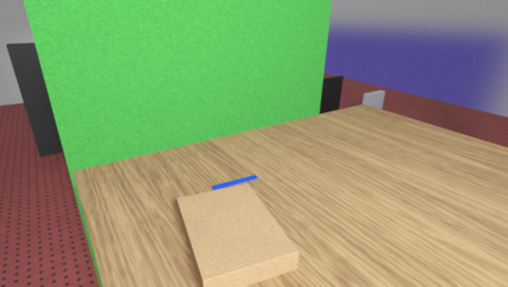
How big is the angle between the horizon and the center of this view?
24 degrees
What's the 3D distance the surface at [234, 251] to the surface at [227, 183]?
23.9 cm
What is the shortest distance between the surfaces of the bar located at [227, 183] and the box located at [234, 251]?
5.4 cm
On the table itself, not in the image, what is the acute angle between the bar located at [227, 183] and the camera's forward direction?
61 degrees
